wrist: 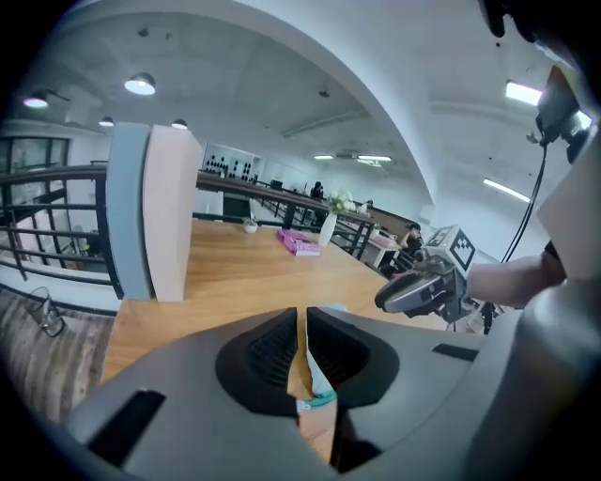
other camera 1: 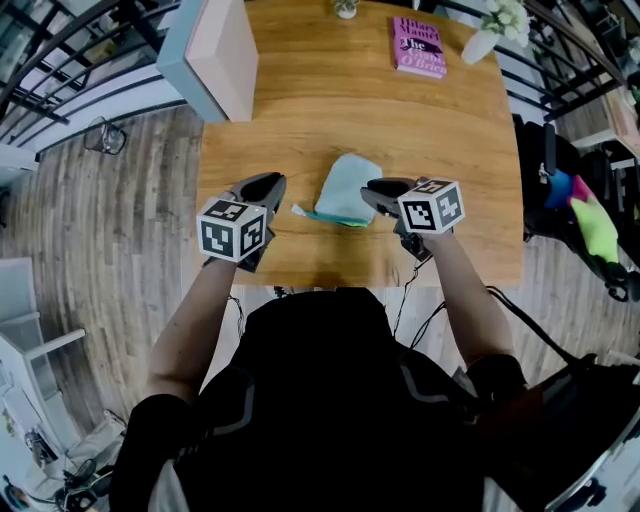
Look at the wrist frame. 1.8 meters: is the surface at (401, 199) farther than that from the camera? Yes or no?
Yes
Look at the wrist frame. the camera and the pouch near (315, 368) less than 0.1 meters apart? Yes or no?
No
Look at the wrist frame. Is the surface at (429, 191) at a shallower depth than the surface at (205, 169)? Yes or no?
Yes
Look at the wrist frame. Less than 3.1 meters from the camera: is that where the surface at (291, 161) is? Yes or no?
No
